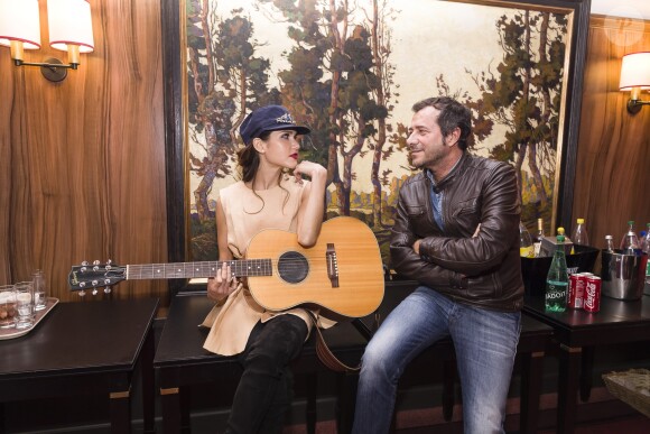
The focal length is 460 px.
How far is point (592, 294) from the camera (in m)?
2.174
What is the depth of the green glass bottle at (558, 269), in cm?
220.7
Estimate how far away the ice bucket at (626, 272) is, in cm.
236.3
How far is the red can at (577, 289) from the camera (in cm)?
222.7
